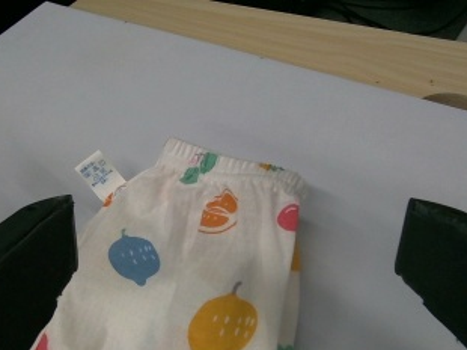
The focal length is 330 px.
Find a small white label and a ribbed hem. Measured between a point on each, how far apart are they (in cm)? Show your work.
Small white label: pixel (104, 180), depth ≈ 22.0 cm
Ribbed hem: pixel (183, 156), depth ≈ 20.5 cm
Gap across the image ≈ 5.6 cm
Depth gap = 22.0 − 20.5 = 1.5 cm
Distance = √(gap across the image² + depth gap²) = √(5.6² + 1.5²) = 5.8 cm
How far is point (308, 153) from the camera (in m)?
0.22
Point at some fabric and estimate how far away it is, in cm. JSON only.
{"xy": [178, 290], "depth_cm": 17.0}
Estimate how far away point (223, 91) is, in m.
0.28
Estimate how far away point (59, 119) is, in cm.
31.9
